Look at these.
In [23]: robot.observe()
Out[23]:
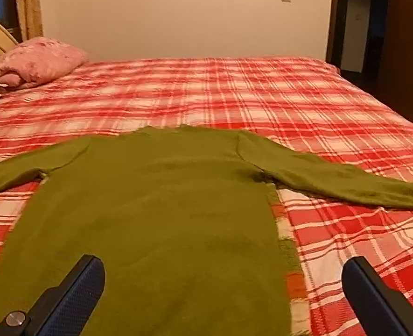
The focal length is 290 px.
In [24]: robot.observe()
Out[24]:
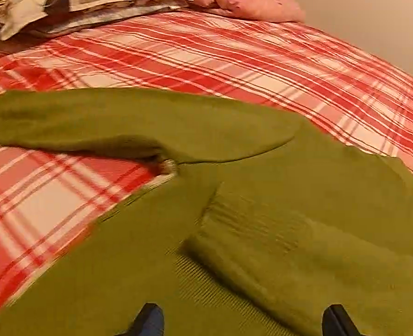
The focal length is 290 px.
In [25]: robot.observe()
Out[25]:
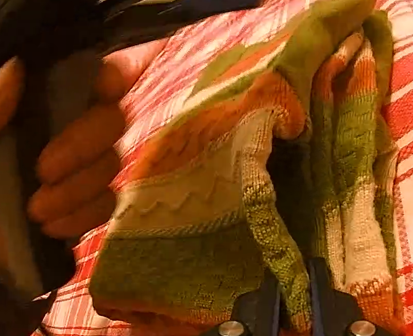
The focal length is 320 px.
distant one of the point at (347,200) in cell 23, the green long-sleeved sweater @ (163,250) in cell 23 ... the point at (347,200) in cell 23
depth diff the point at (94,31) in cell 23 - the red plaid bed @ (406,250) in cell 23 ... 159 centimetres
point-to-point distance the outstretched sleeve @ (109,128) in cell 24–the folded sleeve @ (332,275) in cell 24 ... 22 centimetres
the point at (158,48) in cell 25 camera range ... 124 centimetres
